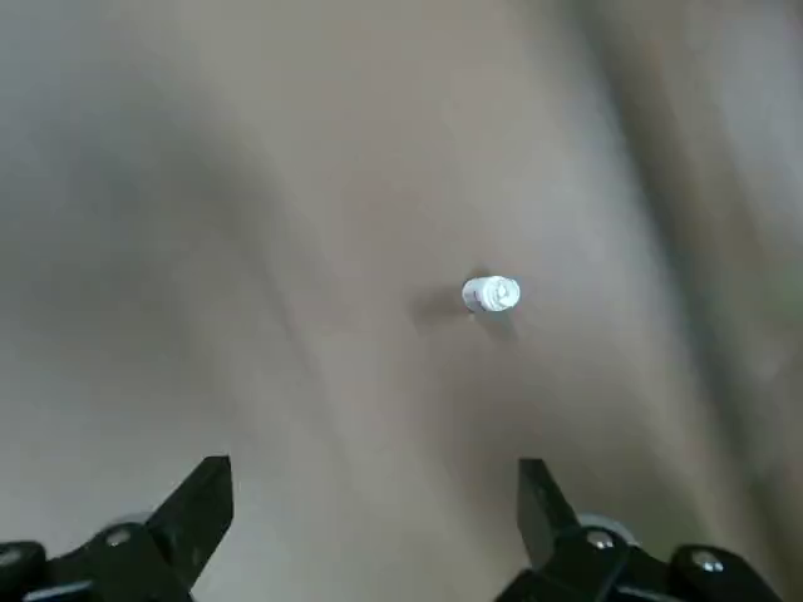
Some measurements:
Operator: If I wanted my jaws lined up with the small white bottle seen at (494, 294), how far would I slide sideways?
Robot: Right: 3.4 inches.
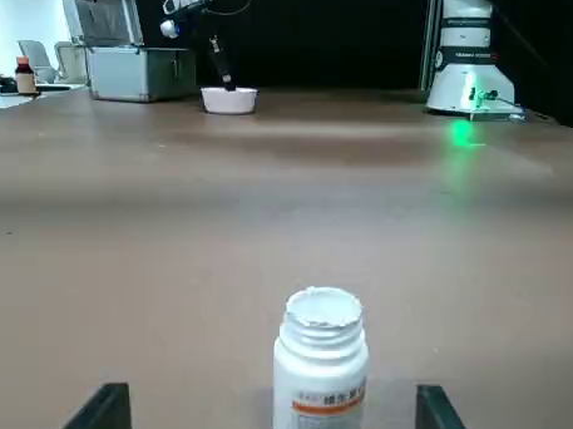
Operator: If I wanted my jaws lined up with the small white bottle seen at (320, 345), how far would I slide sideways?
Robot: Right: 0.6 inches.
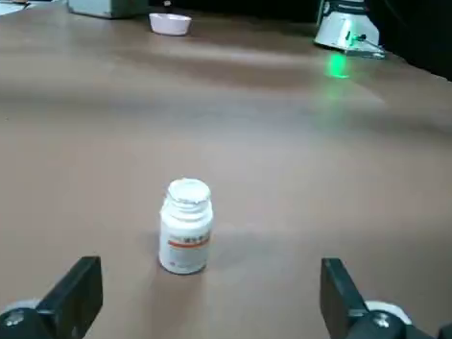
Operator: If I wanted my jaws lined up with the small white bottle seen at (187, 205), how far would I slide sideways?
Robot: Left: 0.8 inches.
